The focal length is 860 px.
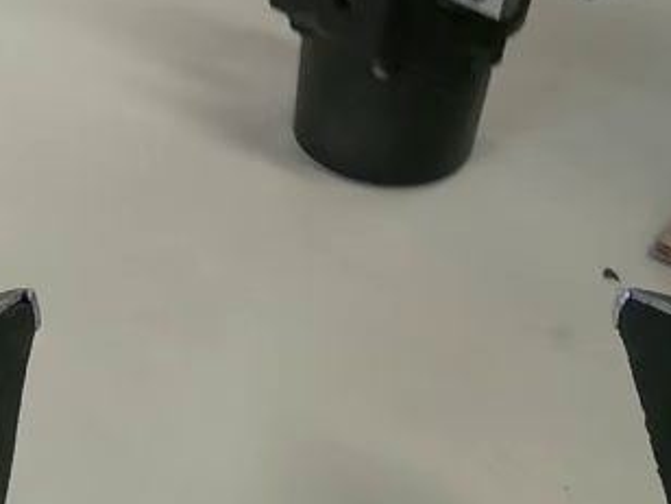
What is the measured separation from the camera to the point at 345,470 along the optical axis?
151mm

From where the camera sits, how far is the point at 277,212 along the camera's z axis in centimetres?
21.1

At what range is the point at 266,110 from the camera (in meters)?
0.243

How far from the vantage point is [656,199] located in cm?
22.9

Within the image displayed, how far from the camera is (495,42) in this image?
19.6 cm

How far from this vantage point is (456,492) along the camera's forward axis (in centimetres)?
14.9

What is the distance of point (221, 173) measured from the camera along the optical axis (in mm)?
221
